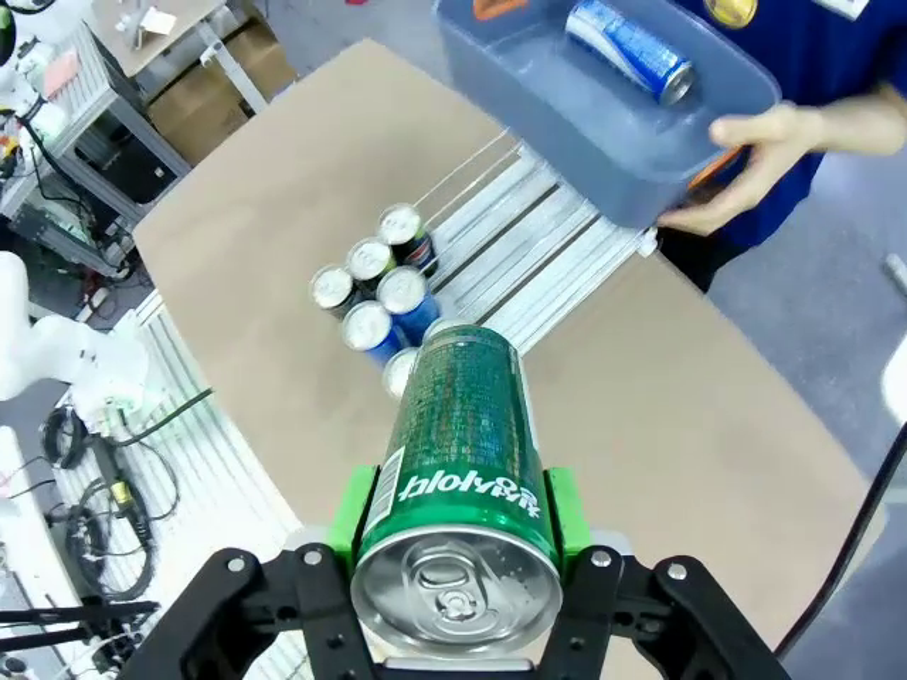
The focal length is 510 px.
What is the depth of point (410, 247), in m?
0.58
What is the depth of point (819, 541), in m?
0.50
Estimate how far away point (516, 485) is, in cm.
11.5
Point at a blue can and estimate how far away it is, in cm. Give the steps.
Pixel: (404, 296)
Opposite edges: (393, 317), (428, 291)
Size in pixels = √((428 − 393)² + (317 − 291)²) = 44 px
True size ≈ 4.6 cm
Distance = focal length × true size / size in pixels = 510 × 4.6 / 44 = 53.3 cm
